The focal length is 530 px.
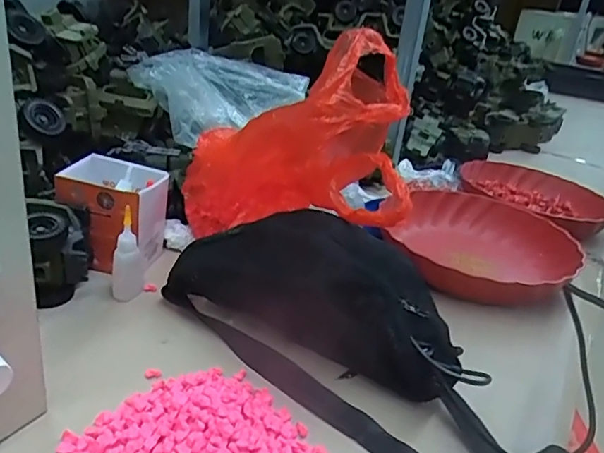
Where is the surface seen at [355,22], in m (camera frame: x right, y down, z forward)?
(0.111, -0.421, 1.094)

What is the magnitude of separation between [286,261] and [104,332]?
0.177 metres

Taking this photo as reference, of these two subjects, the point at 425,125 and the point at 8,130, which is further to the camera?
the point at 425,125

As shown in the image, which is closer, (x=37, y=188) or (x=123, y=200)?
(x=123, y=200)

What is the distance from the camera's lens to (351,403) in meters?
0.427

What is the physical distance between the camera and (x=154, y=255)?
1.904ft

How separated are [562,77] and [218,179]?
2250 millimetres

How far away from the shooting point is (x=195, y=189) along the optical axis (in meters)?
0.598

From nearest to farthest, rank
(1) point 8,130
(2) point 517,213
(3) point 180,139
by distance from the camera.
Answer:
1. (1) point 8,130
2. (3) point 180,139
3. (2) point 517,213

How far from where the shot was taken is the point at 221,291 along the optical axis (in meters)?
0.500

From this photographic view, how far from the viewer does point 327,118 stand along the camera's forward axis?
0.465 meters

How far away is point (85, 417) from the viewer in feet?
1.271

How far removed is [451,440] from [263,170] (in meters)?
0.315

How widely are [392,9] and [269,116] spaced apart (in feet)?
2.521

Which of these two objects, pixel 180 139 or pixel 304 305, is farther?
pixel 180 139

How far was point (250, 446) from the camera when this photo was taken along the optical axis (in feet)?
1.121

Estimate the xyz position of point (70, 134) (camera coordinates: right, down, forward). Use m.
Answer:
(-0.271, -0.108, 0.622)

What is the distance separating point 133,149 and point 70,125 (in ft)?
0.235

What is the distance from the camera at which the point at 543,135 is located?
4.354 ft

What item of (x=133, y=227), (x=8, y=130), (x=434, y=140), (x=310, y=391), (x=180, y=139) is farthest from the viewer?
(x=434, y=140)

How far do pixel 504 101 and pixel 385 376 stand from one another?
1.400m

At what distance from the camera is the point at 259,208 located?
1.949 feet

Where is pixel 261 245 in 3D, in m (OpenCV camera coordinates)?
(-0.035, 0.017, 0.456)
